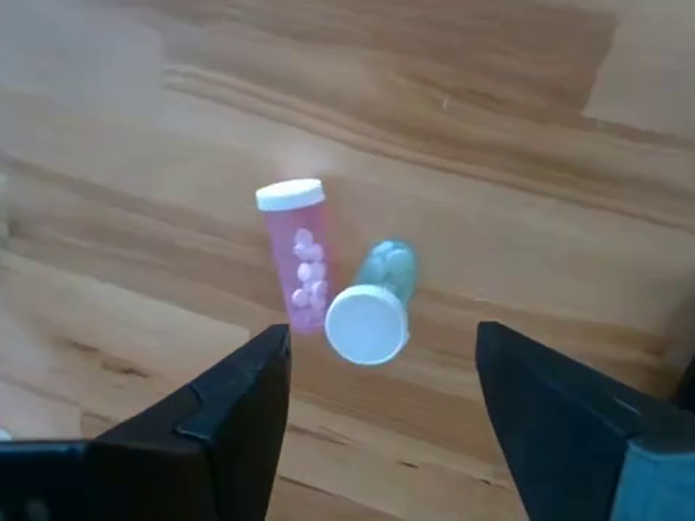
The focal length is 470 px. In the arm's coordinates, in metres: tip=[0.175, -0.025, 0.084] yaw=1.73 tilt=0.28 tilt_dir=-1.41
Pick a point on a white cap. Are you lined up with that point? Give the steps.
White cap: pixel (368, 316)
Spot straight below the gripper: (439, 227)
Offset right in the image ≈ -0.015 m
Offset up in the image ≈ -0.012 m
Image right, in the arm's axes = (cos(yaw), sin(yaw)) = (cos(1.73), sin(1.73)) = (-0.159, 0.987)
Image up, in the arm's axes = (-sin(yaw), cos(yaw)) = (-0.987, -0.159)
Move = offset right × image right + offset up × image up = -0.015 × (-0.159, 0.987) + (-0.012) × (-0.987, -0.159) = (0.014, -0.013) m
New position = tip + move = (0.175, -0.025) + (0.014, -0.013) = (0.189, -0.038) m
Length of the move = √(0.014² + (-0.013)²) = 0.019 m
Lined up (within 0.02 m)? 0.019 < 0.02, so yes
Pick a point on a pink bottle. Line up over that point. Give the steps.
Pink bottle: pixel (290, 200)
Spot straight below the gripper: (439, 227)
Offset right in the image ≈ -0.062 m
Offset up in the image ≈ 0.010 m
Image right, in the arm's axes = (cos(yaw), sin(yaw)) = (cos(1.73), sin(1.73)) = (-0.159, 0.987)
Image up, in the arm's axes = (-sin(yaw), cos(yaw)) = (-0.987, -0.159)
Move = offset right × image right + offset up × image up = -0.062 × (-0.159, 0.987) + 0.010 × (-0.987, -0.159) = (0.000, -0.063) m
New position = tip + move = (0.175, -0.025) + (0.000, -0.063) = (0.175, -0.088) m
Length of the move = √(0.000² + (-0.063)²) = 0.063 m
Lined up to begin with (within 0.02 m)? 0.063 ≥ 0.02, so no
